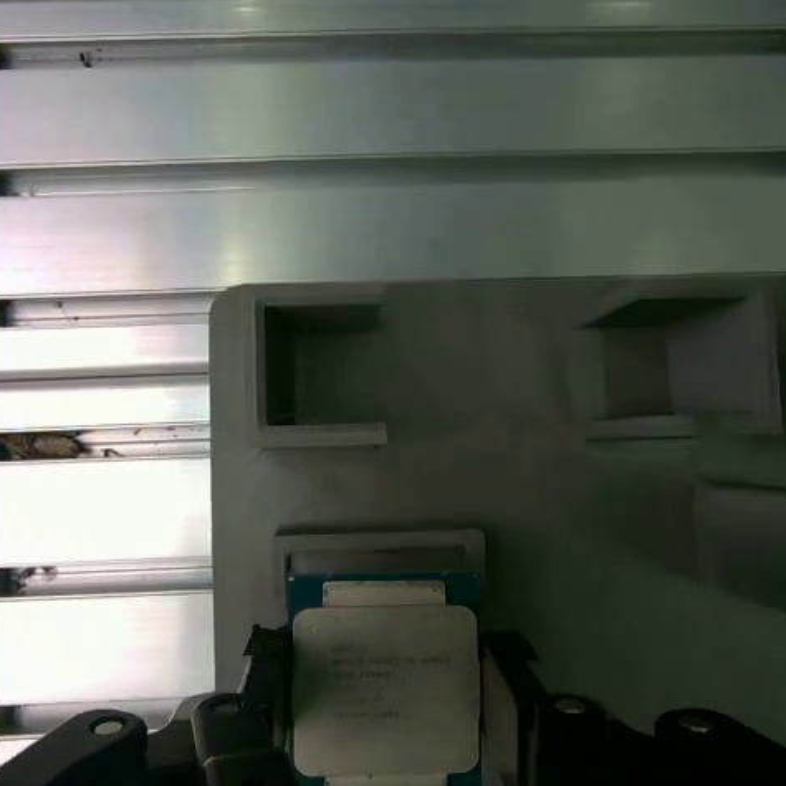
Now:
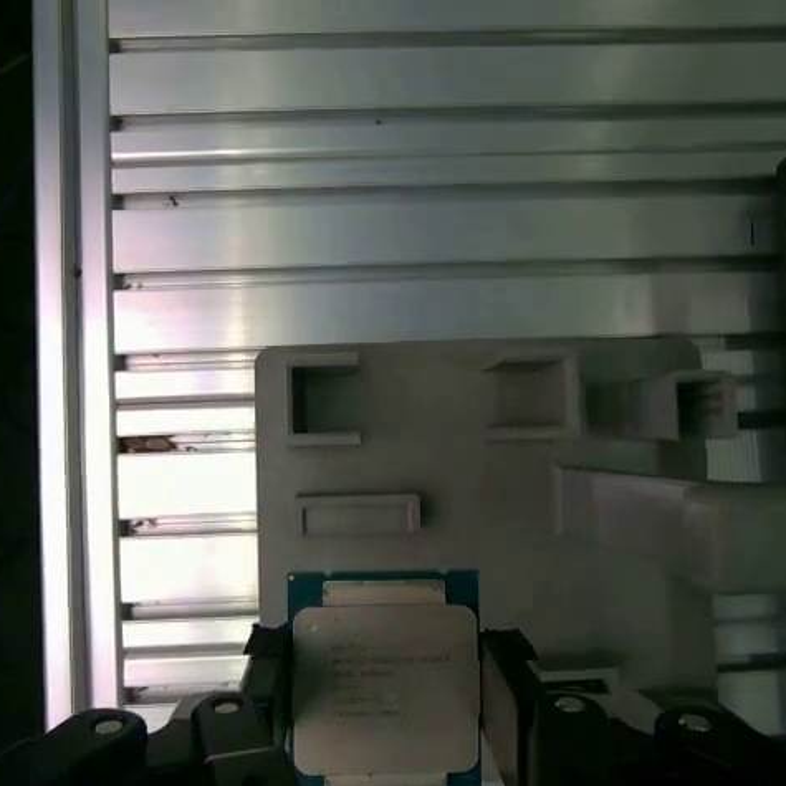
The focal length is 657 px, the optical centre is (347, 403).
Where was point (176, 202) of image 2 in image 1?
[93, 58]
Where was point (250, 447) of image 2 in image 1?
[205, 450]
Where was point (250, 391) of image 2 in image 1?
[205, 358]
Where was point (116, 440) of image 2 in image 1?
out of view
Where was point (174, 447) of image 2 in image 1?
[84, 451]
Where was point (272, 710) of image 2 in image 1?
on the gripper
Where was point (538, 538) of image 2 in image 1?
[674, 599]
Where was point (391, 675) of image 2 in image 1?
moved
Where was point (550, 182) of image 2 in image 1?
[682, 33]
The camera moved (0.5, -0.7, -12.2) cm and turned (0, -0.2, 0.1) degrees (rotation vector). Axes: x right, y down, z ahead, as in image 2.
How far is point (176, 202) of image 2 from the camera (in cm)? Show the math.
Same point in image 1: (93, 58)
Lens distortion: small
With the camera's turn undone = (93, 58) rotated by (0, 0.2, -0.1) degrees = (95, 59)
Shift in y = 59 - 202 = -143 px
Pixels from centre = 59 - 403 = -344 px
Depth = (focal length × move down - pixels from centre × move ahead) / shift = (657 × (-0.7) - (-344) × (-12.2)) / (-143) = (-459.9 - 4196.8) / (-143) = -4656.7 / (-143) = 32.6 cm
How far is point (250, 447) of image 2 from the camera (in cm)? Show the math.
Same point in image 1: (205, 450)
Lens distortion: small
With the camera's turn undone = (205, 450) rotated by (0, 0.2, -0.1) degrees = (207, 450)
Shift in x = 207 - 250 = -43 px
Pixels from centre = 207 - 347 = -140 px
Depth = (focal length × move right - pixels from centre × move ahead) / shift = (657 × 0.5 - (-140) × (-12.2)) / (-43) = (328.5 - 1708) / (-43) = -1379.5 / (-43) = 32.1 cm
